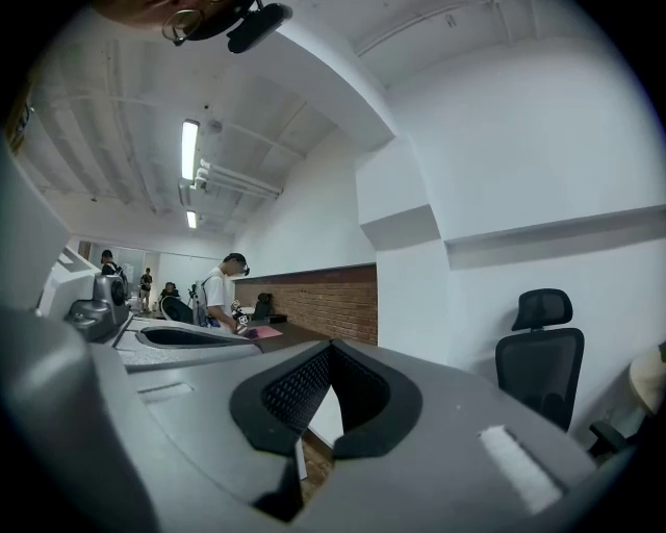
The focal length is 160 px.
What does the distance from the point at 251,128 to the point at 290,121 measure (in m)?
0.514

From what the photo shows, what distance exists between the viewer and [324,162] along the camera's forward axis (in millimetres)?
1600

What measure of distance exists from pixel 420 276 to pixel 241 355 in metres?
0.858

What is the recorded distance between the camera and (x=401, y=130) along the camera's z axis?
72.8 cm

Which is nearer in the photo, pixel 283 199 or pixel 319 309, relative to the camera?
pixel 319 309

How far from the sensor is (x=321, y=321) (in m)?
1.578

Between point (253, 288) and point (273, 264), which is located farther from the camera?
point (253, 288)

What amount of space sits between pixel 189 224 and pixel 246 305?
284.4 centimetres

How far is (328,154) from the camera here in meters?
1.570

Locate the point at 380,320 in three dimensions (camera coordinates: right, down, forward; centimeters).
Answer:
(29.1, 34.9, 91.2)

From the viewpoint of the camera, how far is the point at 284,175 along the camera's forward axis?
2.370 meters

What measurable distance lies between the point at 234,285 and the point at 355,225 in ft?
16.748

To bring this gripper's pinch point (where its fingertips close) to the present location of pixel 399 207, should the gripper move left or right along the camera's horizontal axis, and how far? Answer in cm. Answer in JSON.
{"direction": "right", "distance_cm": 33.9}

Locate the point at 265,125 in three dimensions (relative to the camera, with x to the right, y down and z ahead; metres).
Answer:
(-0.807, -1.662, 1.433)

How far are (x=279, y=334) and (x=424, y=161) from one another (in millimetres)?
1889

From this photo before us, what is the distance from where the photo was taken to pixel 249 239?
11.154 ft

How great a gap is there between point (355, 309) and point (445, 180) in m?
1.125

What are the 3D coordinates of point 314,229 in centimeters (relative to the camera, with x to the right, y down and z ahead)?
(-18.7, -34.9, 157.1)

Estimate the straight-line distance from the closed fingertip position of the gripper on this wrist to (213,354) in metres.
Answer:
0.074

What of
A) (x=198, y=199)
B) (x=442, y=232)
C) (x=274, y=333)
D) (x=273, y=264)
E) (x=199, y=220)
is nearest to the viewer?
(x=442, y=232)

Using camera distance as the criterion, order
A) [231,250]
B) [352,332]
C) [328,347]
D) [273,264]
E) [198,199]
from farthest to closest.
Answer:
[231,250]
[198,199]
[273,264]
[352,332]
[328,347]

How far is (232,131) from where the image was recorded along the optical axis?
149.5 centimetres

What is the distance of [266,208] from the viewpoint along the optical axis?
2773 millimetres

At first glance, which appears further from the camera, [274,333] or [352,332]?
[274,333]

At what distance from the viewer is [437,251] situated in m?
0.713

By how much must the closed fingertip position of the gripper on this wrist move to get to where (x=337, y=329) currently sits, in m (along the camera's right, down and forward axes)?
(0.050, 0.567, 1.299)

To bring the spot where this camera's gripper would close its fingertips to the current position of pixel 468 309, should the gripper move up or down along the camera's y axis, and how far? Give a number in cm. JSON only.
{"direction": "down", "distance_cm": 20.4}
